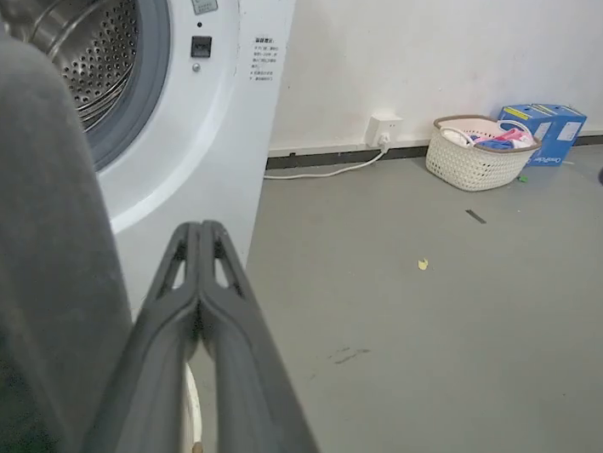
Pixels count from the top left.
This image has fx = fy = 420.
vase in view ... N
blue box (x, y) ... (548, 127)
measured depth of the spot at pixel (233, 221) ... 22.5 inches
